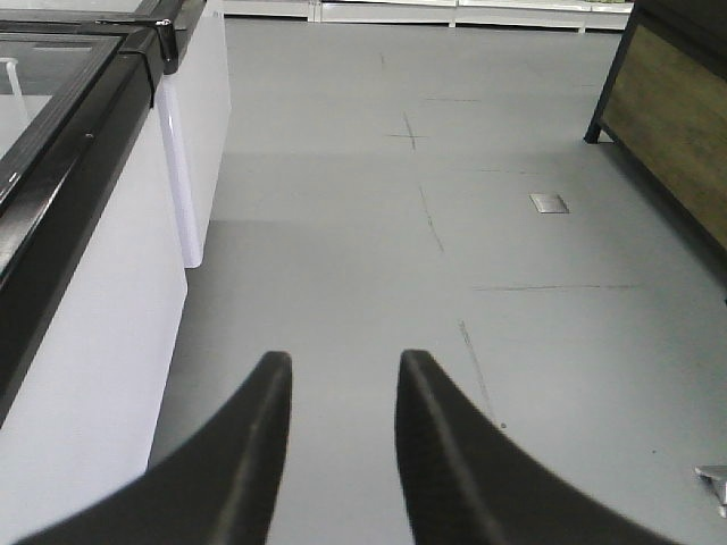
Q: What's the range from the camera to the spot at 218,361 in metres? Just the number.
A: 1.38
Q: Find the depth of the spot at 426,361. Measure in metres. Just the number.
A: 0.11
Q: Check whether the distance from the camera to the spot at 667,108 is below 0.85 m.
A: Nope.
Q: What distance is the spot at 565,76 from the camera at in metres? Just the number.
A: 3.05
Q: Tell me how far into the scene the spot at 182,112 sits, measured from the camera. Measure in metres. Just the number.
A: 0.98
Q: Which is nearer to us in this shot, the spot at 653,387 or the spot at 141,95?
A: spot at 141,95
